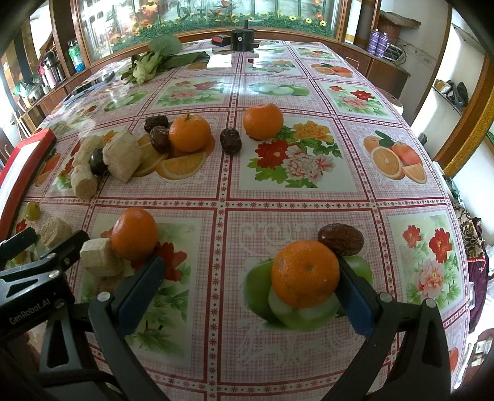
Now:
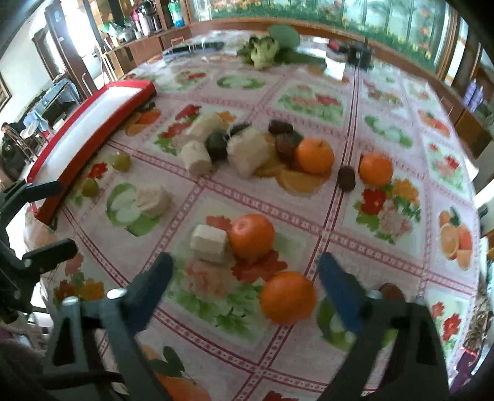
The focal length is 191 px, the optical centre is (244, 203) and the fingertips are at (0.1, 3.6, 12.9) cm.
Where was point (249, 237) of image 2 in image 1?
[122, 233]
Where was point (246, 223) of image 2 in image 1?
[120, 220]
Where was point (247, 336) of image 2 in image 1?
[176, 350]
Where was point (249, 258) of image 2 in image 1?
[142, 260]
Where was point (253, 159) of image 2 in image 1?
[124, 159]
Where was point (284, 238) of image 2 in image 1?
[174, 226]
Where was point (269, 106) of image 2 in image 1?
[149, 110]
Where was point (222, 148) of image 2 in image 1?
[101, 162]
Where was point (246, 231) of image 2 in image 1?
[119, 228]
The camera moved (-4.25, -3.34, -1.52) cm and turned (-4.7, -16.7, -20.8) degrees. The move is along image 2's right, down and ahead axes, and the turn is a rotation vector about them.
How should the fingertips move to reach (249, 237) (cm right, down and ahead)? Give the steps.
Match in image 1: (122, 233)
Lens distortion: too large to triangulate
Depth by eye ~ 12.1 cm
Right of the camera = (x - centre x) * depth / focal length = (249 - 244) * 12.1 / 191 = 0.3 cm
Down from the camera = (y - centre y) * depth / focal length = (237 - 203) * 12.1 / 191 = 2.2 cm
From the fingertips = (right, down, depth) - fingertips = (0.3, 2.2, 12.1) - (0.1, 3.6, 12.9) = (0.2, -1.4, -0.8) cm
Would the fingertips close on that exact spot? maybe
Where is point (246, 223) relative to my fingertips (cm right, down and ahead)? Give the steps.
Match in image 1: (120, 220)
Lens distortion: too large to triangulate
Depth by eye ~ 12.8 cm
Right of the camera = (x - centre x) * depth / focal length = (246 - 244) * 12.8 / 191 = 0.1 cm
Down from the camera = (y - centre y) * depth / focal length = (223 - 203) * 12.8 / 191 = 1.3 cm
From the fingertips = (right, down, depth) - fingertips = (0.1, 1.3, 12.8) - (0.1, 3.6, 12.9) = (0.0, -2.3, -0.1) cm
Would the fingertips close on that exact spot? no
